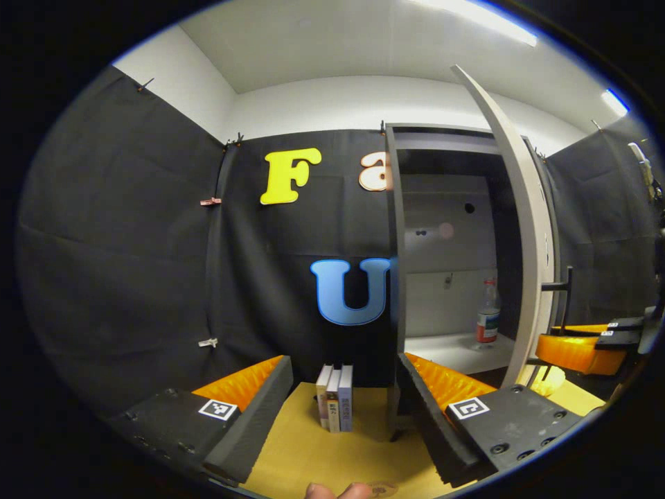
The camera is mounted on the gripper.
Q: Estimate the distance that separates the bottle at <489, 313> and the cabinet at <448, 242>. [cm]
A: 29.9
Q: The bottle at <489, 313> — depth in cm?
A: 44.8
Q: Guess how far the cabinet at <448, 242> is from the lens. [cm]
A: 65.6
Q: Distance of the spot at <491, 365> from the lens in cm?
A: 34.6
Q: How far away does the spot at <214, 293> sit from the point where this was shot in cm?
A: 87.8
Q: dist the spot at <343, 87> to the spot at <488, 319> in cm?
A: 153.7
